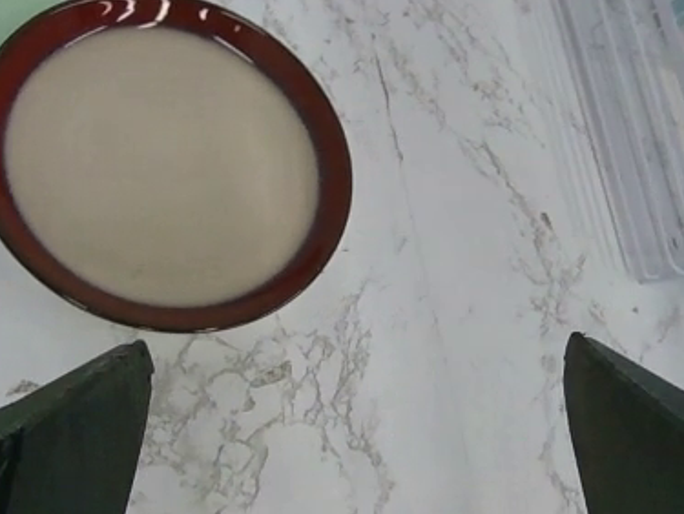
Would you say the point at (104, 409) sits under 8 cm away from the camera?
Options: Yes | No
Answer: No
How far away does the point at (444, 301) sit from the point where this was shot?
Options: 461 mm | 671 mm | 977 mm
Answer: 461 mm
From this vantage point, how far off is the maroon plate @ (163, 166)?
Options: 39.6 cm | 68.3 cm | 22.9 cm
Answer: 39.6 cm
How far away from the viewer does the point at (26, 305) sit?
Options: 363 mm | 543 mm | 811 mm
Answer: 363 mm
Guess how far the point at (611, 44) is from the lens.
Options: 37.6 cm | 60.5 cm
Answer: 60.5 cm
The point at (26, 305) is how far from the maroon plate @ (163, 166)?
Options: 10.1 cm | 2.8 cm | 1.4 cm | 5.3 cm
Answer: 10.1 cm
